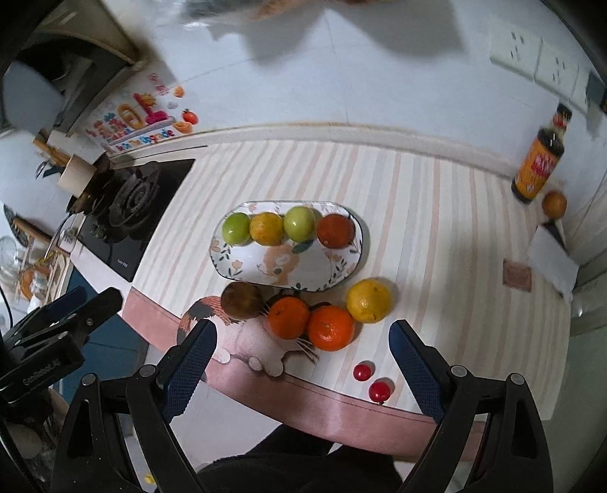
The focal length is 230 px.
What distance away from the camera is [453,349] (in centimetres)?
28.0

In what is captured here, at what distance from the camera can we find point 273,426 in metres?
0.959

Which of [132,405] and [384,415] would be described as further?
[384,415]

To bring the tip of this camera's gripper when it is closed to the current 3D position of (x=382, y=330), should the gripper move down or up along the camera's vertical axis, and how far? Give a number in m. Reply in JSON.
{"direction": "down", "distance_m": 0.071}

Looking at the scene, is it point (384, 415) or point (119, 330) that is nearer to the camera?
point (384, 415)

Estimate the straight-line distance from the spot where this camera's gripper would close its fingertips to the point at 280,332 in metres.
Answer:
0.202

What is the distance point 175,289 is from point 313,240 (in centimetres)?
30.7

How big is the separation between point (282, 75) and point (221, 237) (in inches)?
13.85

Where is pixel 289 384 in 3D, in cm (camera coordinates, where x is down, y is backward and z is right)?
(19.3, -32.4, -1.9)

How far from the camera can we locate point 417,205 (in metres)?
0.382

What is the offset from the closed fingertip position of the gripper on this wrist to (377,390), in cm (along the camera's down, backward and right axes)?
(14.3, -14.2, 10.2)

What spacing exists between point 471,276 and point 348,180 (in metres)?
0.290

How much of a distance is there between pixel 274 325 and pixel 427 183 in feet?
1.235

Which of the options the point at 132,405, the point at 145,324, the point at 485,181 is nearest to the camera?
the point at 132,405

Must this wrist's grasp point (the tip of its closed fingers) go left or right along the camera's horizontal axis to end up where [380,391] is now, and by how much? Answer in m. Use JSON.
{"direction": "right", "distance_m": 0.105}

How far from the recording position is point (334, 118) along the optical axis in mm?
440

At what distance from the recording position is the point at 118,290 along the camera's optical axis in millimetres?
134

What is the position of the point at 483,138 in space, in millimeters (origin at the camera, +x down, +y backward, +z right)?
(-238, -317, 361)

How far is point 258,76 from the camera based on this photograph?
1.228ft

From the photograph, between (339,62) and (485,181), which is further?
(485,181)

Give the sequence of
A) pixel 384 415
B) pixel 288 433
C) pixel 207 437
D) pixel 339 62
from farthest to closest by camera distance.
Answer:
1. pixel 207 437
2. pixel 288 433
3. pixel 339 62
4. pixel 384 415

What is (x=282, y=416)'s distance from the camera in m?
0.305

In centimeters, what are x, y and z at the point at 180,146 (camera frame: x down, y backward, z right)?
(-38.1, -65.7, -41.3)

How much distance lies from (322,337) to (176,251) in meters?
0.385

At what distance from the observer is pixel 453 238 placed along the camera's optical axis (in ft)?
1.122

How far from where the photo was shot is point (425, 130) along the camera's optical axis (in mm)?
377

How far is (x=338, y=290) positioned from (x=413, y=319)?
12.6cm
